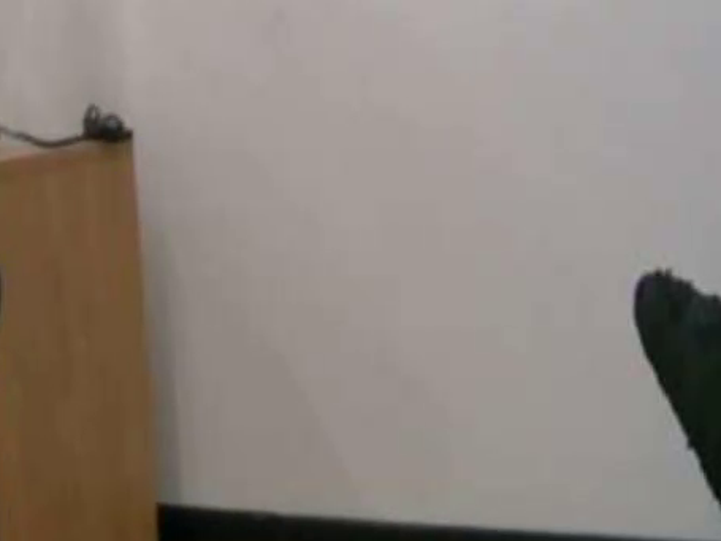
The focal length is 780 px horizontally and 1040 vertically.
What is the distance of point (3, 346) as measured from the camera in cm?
64.5

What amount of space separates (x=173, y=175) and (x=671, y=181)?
0.59 metres

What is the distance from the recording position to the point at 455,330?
96.7cm

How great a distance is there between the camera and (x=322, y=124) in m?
0.96

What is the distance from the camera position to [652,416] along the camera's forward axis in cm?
94.8

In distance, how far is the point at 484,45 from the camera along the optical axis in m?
0.93

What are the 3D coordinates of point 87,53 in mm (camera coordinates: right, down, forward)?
(-366, -219, 992)

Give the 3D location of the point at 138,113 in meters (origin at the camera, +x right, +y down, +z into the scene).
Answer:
(-0.296, -0.156, 0.992)

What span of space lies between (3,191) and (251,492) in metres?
0.50

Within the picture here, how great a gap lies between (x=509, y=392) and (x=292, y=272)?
0.29 metres

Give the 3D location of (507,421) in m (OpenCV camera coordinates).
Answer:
(0.174, 0.138, 0.970)

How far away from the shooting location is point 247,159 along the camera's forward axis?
0.98 metres

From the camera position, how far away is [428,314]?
3.181 ft

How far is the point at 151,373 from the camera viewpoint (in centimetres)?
102.5

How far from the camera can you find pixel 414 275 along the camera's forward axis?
3.172 ft

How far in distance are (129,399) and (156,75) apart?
1.054 ft

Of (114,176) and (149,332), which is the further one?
(149,332)

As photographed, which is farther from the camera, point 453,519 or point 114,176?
point 453,519

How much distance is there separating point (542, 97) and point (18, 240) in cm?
59.1

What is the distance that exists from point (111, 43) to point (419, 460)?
57.1cm
